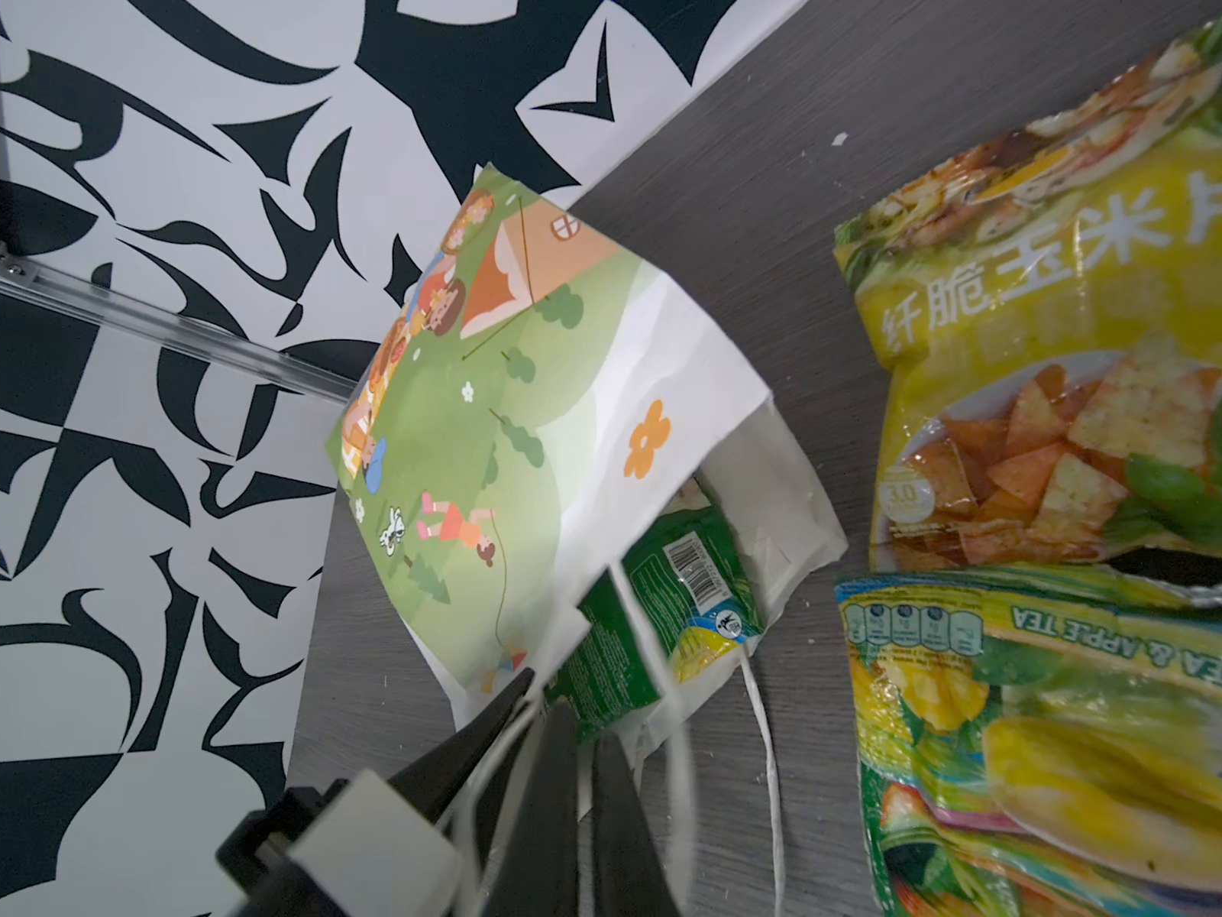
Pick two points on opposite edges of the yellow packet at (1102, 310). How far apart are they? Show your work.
Real span ≈ 13.1 cm
Edges: (1102, 90), (1102, 558)
Span in the image = 558 − 90 = 468 px
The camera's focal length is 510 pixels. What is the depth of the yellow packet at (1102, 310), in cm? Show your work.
Distance from the camera = focal length × real span / span in the image = 510 × 13.1 / 468 = 14.3 cm
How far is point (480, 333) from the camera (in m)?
0.233
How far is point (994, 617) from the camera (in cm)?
15.5
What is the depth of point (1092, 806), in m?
0.127
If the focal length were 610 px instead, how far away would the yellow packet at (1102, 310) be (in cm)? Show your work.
Distance from the camera = focal length × real span / span in the image = 610 × 13.1 / 468 = 17.1 cm
